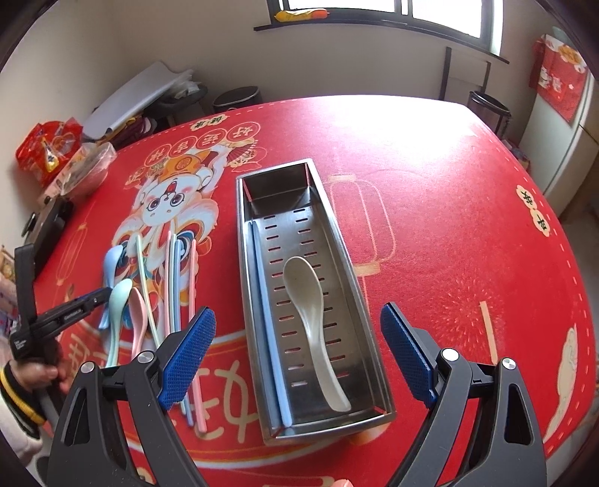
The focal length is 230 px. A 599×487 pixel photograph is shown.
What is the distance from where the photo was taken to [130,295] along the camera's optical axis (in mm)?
226

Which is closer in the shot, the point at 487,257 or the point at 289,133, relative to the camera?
the point at 487,257

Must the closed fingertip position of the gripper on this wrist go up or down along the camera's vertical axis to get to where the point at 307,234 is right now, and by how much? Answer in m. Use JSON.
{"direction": "up", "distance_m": 0.053}

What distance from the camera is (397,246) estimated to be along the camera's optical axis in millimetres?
238

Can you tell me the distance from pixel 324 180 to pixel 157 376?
0.969 feet

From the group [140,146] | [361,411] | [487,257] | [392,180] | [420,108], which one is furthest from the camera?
[140,146]

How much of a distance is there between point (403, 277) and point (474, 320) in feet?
0.314

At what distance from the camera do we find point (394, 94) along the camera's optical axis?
39.88 inches

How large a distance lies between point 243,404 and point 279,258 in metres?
0.155

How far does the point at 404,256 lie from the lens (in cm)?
23.1

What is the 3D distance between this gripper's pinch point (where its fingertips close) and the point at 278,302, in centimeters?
9.6

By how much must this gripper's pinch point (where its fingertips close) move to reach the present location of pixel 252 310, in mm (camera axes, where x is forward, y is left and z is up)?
(51, 36, -13)

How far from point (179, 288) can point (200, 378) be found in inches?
4.20

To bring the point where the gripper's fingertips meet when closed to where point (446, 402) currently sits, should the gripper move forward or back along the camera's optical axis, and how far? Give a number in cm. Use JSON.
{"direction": "back", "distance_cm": 8.1}

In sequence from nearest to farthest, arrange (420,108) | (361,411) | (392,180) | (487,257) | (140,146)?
1. (361,411)
2. (487,257)
3. (392,180)
4. (420,108)
5. (140,146)

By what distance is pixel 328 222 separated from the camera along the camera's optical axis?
0.226 metres

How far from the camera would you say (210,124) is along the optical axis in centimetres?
47.3

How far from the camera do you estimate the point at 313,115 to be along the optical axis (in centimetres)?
41.9

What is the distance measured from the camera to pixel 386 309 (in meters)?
0.106

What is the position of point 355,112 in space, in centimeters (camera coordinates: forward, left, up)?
(41.2, -12.4, 28.3)

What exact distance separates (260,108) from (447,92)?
1255 mm

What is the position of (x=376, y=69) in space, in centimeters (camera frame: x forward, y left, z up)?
(89.9, -43.2, 95.2)

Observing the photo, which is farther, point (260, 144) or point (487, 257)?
point (260, 144)

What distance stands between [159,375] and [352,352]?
164mm

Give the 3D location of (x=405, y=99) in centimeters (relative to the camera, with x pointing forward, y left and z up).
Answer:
(44.3, -27.4, 37.2)

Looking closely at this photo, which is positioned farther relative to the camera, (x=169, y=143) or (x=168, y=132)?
(x=168, y=132)

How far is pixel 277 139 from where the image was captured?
38.2 centimetres
